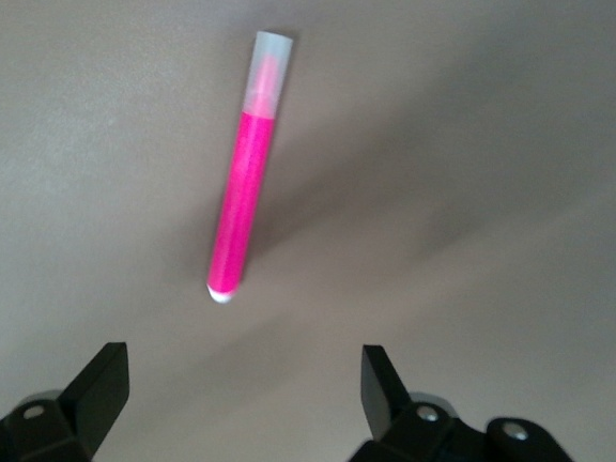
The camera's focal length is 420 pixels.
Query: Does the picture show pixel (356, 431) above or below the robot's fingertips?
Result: In the picture, pixel (356, 431) is below the robot's fingertips.
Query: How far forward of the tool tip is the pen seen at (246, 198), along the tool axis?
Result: 47 millimeters from the fingertips.
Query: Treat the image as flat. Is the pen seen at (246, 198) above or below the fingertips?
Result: In the image, the pen seen at (246, 198) is above the fingertips.
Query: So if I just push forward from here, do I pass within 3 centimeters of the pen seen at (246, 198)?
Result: nope
